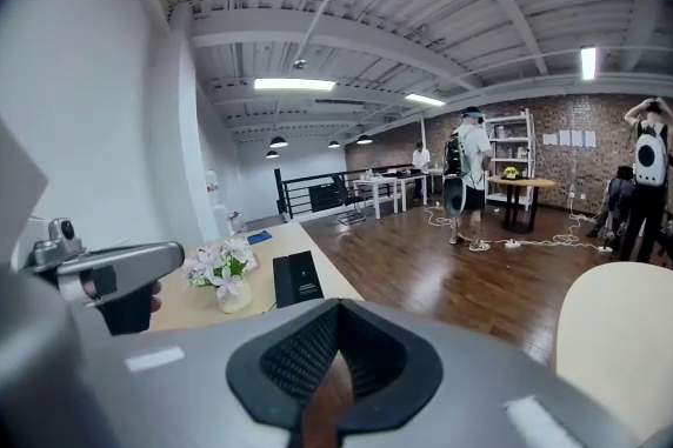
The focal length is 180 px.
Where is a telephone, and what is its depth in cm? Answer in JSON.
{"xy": [299, 275], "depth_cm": 45.4}
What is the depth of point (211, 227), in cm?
146.8
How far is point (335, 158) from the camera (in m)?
5.824
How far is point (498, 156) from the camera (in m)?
3.251
